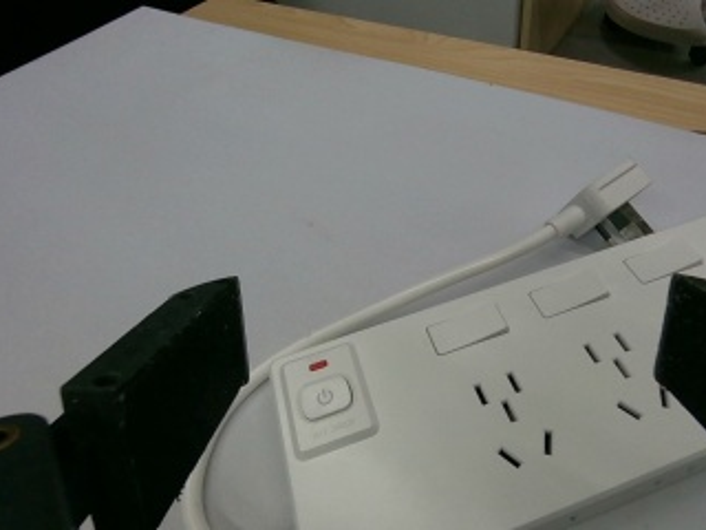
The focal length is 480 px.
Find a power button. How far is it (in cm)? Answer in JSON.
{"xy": [323, 394], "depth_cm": 17.1}
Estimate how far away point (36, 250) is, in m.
0.272
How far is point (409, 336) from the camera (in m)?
0.185
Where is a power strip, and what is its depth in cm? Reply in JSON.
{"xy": [484, 416], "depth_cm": 16.2}
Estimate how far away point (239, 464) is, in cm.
18.2
